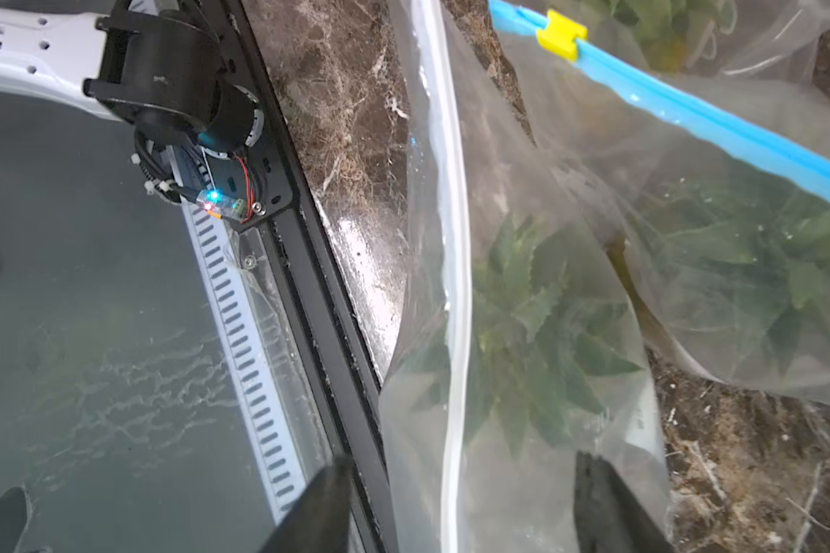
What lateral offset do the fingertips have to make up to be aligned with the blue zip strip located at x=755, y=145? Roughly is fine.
Should be 8cm right.
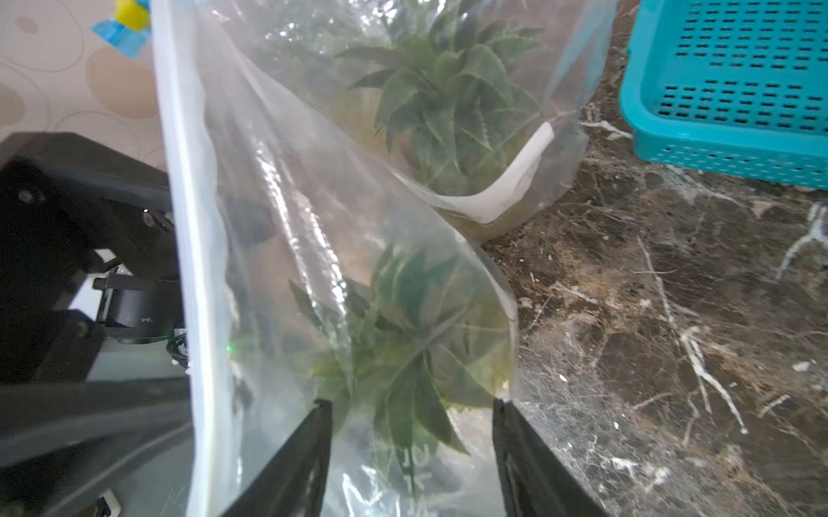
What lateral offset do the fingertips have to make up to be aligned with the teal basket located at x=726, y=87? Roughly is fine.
Should be 31cm right.
